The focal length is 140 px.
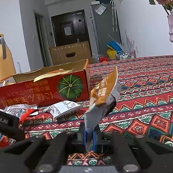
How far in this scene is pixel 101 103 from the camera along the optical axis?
0.301 feet

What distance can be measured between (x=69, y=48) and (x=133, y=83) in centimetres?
108.9

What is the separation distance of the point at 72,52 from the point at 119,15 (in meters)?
1.86

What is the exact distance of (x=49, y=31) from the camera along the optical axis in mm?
4569

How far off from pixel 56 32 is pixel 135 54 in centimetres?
359.3

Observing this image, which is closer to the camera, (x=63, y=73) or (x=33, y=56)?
(x=63, y=73)

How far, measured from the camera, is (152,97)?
279 millimetres

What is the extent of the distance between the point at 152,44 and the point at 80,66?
1149 mm

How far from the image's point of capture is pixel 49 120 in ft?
0.88

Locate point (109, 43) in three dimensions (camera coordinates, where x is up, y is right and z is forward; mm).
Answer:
(870, 454, 2832)

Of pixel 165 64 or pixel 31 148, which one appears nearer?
pixel 31 148

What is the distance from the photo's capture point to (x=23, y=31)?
9.025 feet

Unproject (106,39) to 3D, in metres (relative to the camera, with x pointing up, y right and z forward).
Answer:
(1.067, 0.450, 3.115)

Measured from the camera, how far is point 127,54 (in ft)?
6.81

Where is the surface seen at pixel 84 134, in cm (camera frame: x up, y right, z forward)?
(-3.5, -0.2, 10.3)

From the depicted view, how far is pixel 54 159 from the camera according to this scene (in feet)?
0.20

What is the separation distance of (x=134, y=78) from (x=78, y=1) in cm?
497.2

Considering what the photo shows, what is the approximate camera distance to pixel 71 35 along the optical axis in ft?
15.97

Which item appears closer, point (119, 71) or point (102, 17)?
point (119, 71)

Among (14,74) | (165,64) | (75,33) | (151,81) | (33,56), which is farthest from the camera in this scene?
(75,33)

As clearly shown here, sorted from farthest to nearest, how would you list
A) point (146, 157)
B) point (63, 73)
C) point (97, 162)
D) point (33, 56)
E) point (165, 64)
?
point (33, 56)
point (165, 64)
point (63, 73)
point (97, 162)
point (146, 157)

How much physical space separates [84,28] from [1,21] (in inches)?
113.73

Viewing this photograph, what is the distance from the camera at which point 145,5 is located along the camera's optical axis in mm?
1254
